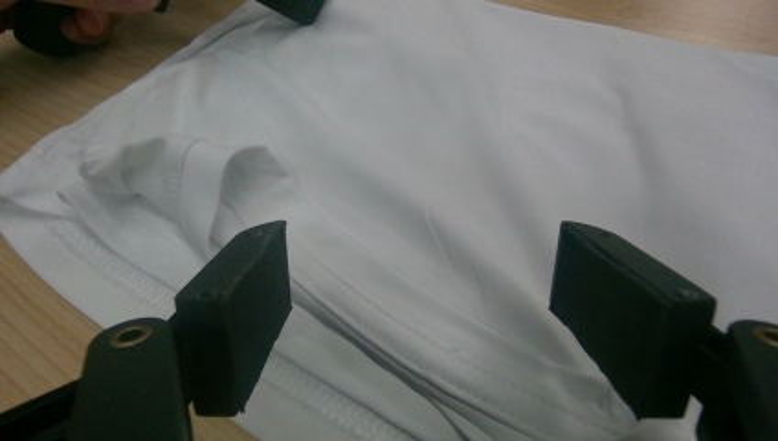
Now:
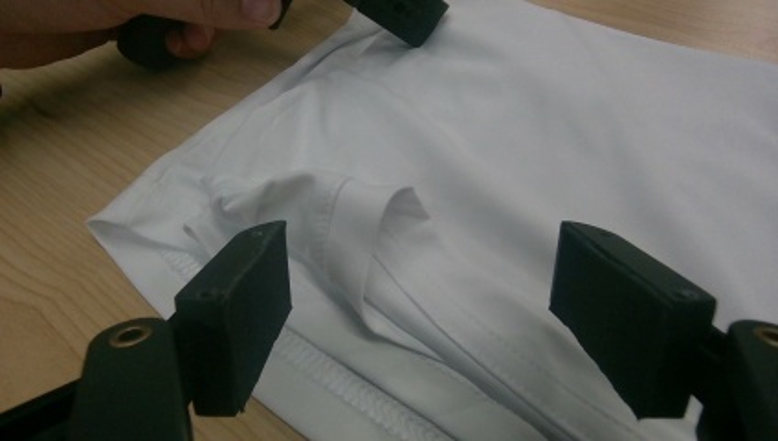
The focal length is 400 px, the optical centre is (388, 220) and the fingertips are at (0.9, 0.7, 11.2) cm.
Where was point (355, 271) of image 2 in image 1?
[203, 220]
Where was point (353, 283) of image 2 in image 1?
[203, 232]
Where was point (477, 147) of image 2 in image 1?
[344, 113]
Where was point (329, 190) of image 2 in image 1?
[178, 150]
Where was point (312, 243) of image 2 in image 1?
[170, 200]
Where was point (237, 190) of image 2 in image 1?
[101, 156]
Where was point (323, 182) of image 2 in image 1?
[173, 144]
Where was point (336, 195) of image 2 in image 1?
[185, 154]
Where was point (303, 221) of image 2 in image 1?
[164, 182]
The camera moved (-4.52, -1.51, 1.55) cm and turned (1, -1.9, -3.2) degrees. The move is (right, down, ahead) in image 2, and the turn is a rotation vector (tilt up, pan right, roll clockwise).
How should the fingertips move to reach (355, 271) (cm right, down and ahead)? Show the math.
Match in image 1: (203, 220)
Lens distortion: small
With the camera's turn undone = (203, 220) rotated by (-1, 1.9, 3.2) degrees = (219, 217)
Parallax in x = 219 - 355 = -136 px
Pixels from centre = 219 - 388 = -169 px
Depth = (focal length * move right - pixels from centre * move ahead) / parallax = (400 * (-4.52) - (-169) * 1.55) / (-136) = (-1808 - (-261.95)) / (-136) = -1546.05 / (-136) = 11.4 cm
Right of the camera = (x - centre x) * depth / focal length = (355 - 388) * 11.4 / 400 = -0.9 cm
Down from the camera = (y - centre y) * depth / focal length = (271 - 220) * 11.4 / 400 = 1.5 cm
Offset = (right, down, depth) - fingertips = (-0.9, 1.5, 11.4) - (0.9, 0.7, 11.2) = (-1.8, 0.8, 0.2) cm
Would closing now pinch that exact spot? yes
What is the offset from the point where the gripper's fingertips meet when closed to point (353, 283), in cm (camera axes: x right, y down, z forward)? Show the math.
Match in image 1: (203, 232)
Lens distortion: small
With the camera's turn undone = (203, 232) rotated by (-1, 1.9, 3.2) degrees = (218, 229)
Parallax in x = 218 - 353 = -135 px
Pixels from centre = 218 - 388 = -170 px
Depth = (focal length * move right - pixels from centre * move ahead) / parallax = (400 * (-4.52) - (-170) * 1.55) / (-135) = (-1808 - (-263.5)) / (-135) = -1544.5 / (-135) = 11.4 cm
Right of the camera = (x - centre x) * depth / focal length = (353 - 388) * 11.4 / 400 = -1.0 cm
Down from the camera = (y - centre y) * depth / focal length = (283 - 220) * 11.4 / 400 = 1.8 cm
Offset = (right, down, depth) - fingertips = (-1.0, 1.8, 11.4) - (0.9, 0.7, 11.2) = (-1.9, 1.1, 0.2) cm
Would closing now pinch that exact spot? maybe
